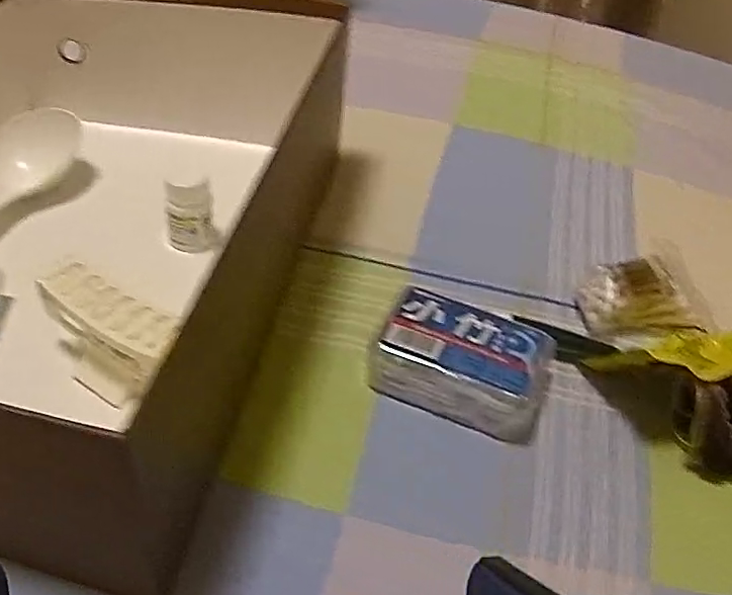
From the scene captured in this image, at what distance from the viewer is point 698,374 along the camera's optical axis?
35.5cm

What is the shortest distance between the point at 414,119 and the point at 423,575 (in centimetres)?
37.0

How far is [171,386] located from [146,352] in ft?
0.297

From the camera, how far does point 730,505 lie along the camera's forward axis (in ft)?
1.150

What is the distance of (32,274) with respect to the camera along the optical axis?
412 millimetres

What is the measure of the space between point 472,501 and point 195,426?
0.453 feet

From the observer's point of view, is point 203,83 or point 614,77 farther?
point 614,77

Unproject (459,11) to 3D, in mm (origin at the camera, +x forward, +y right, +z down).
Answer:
(747, 103, -296)

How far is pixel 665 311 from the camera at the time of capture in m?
0.425

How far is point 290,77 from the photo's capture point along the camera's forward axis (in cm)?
48.4

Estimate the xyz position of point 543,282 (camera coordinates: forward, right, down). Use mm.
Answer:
(457, 109, -10)

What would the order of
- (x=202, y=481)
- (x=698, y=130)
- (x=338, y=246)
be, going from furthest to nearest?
(x=698, y=130) > (x=338, y=246) > (x=202, y=481)

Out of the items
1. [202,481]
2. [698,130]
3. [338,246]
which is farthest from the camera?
[698,130]

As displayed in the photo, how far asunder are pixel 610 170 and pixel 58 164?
0.399m

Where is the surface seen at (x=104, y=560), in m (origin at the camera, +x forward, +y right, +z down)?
(0.259, -0.096, 0.098)

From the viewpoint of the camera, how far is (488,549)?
32.1 centimetres

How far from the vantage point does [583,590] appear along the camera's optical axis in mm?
310

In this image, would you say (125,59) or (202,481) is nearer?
(202,481)

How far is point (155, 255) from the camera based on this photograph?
0.433 meters

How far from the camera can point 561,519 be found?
336 mm

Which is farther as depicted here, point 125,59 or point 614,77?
point 614,77

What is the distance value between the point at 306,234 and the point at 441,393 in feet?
0.447

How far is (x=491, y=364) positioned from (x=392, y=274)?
10.6 centimetres
